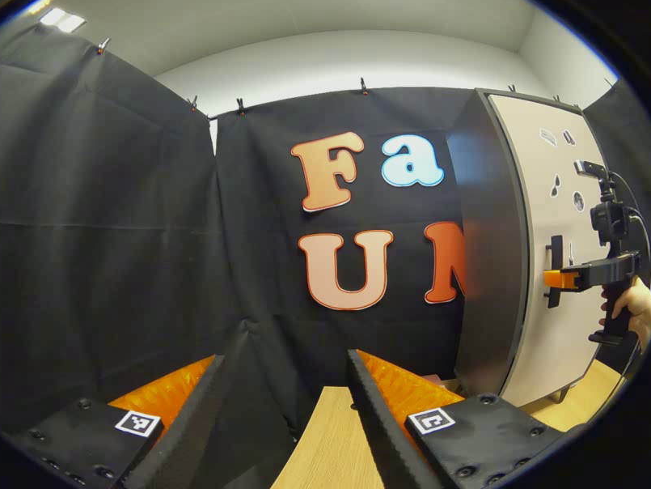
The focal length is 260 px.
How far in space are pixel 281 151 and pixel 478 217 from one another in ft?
2.479

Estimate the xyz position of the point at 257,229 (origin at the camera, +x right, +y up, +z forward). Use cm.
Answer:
(-25.6, 6.4, 95.3)

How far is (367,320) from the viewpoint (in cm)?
88.0

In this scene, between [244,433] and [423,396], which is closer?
[423,396]

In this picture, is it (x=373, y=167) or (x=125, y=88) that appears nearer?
(x=125, y=88)

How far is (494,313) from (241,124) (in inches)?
46.75

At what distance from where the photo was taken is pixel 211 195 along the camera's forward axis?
2.847 feet

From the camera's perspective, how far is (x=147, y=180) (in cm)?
55.9

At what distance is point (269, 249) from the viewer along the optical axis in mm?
964

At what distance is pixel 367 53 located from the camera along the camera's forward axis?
143.3 centimetres

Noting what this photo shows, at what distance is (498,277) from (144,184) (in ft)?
3.022

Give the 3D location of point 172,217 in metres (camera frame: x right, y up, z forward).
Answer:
(-0.440, 0.089, 0.652)

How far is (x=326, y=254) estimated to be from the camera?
35.73 inches

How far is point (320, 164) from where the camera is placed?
3.064 feet

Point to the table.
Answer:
(327, 463)

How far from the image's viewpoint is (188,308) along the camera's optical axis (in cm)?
65.4

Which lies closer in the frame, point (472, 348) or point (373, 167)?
point (472, 348)

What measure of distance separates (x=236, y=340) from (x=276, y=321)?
7.07 inches
